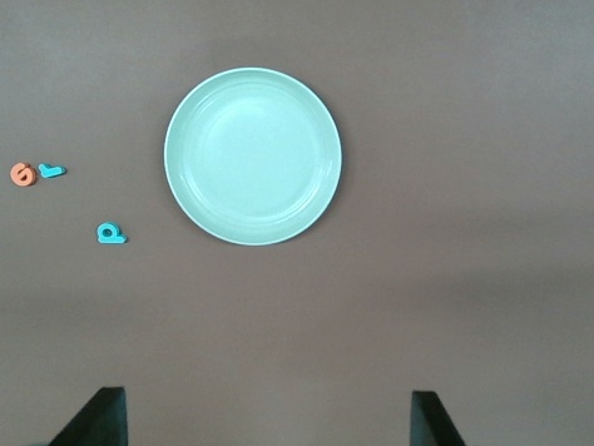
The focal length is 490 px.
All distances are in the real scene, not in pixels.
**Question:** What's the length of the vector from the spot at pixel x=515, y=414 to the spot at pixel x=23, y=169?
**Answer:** 27.4 inches.

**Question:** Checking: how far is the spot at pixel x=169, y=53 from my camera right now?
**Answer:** 21.4 inches.

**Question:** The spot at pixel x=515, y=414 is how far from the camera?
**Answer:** 25.2 inches.

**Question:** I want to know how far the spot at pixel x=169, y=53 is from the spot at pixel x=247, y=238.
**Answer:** 8.9 inches.

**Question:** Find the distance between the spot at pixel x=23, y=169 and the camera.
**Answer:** 22.4 inches.

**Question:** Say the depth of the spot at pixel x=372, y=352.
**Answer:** 24.5 inches.

